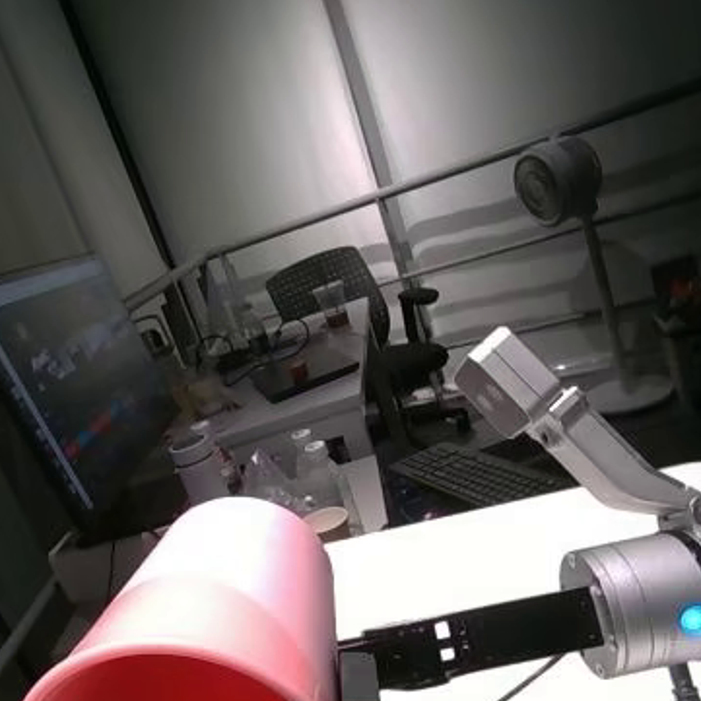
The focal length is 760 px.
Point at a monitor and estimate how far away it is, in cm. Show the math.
Position in the image: (57, 377)
Opposite edges: (17, 272), (135, 473)
Apparent size = sqrt((135 - 17)^2 + (473 - 272)^2) = 233 px
Real size: about 36.6 cm
Distance = focal length * real size / apparent size = 760 * 36.6 / 233 = 119.4 cm
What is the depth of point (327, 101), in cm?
322.8
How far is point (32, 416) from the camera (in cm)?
102.0
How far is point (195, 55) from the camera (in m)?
3.28
